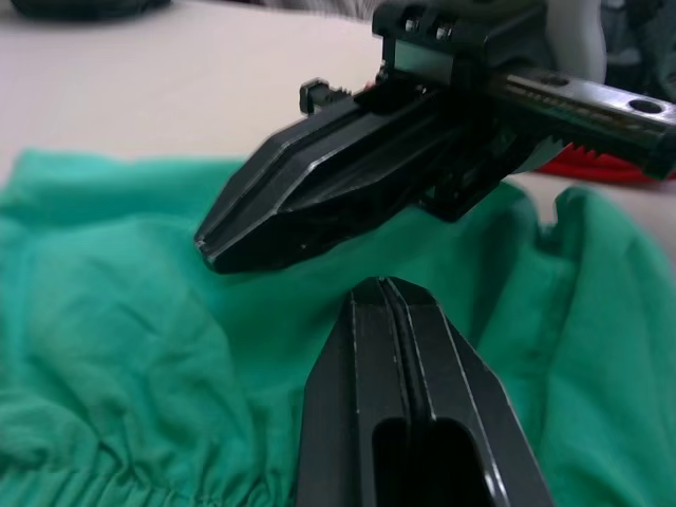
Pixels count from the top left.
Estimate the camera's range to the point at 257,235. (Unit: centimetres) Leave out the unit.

8.8

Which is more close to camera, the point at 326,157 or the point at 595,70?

point at 326,157

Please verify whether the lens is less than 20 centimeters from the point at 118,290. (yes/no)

Yes

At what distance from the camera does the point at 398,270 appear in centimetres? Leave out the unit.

11.5

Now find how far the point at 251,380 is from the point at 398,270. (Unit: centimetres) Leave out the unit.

5.1

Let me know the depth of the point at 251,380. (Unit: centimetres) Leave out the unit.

8.4

